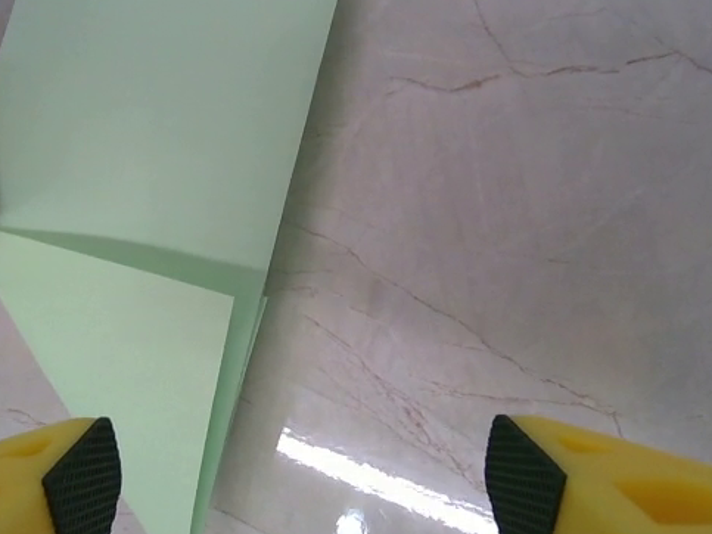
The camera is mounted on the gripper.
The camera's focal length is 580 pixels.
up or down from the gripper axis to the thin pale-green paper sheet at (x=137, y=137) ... Up
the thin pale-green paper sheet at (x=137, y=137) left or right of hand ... Left
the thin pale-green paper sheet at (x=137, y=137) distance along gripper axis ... 98 millimeters
